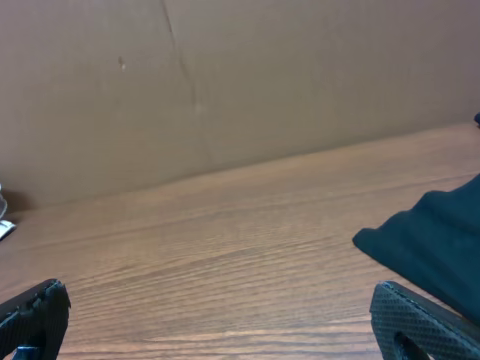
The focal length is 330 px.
Question: Lateral offset, tool tip to the black garment at (460,244) in centimetres? Round it.
Answer: About 24 cm to the right, I think.

Question: Looking down the gripper's axis, how far ahead of the tips is the black garment at (460,244) in centimetres? Round it.
Answer: Roughly 20 cm ahead of the tips.

